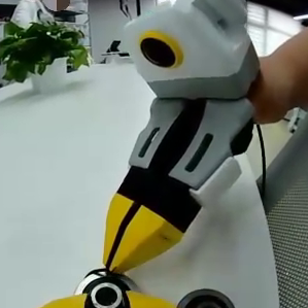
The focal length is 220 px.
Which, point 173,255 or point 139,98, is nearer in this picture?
point 173,255

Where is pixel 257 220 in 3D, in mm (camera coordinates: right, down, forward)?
(110, 63, 205)

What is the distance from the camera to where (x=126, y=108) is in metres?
0.506

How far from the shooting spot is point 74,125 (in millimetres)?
405

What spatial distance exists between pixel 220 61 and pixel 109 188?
17.6 centimetres

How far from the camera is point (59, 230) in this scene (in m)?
0.173

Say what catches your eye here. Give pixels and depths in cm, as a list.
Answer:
- wheel [104,296]: 10.3 cm

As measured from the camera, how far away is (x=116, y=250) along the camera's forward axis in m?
0.124

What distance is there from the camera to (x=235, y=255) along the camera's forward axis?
0.537ft

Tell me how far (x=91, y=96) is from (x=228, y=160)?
584mm

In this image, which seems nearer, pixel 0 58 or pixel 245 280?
pixel 245 280

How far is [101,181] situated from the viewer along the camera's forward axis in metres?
0.243

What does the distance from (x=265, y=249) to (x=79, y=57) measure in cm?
75.1

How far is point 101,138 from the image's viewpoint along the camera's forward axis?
0.350m

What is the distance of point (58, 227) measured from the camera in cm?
17.7

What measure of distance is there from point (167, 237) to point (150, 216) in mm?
16

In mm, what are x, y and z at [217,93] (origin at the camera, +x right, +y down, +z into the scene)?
(38, -37, 126)

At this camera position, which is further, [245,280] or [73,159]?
[73,159]
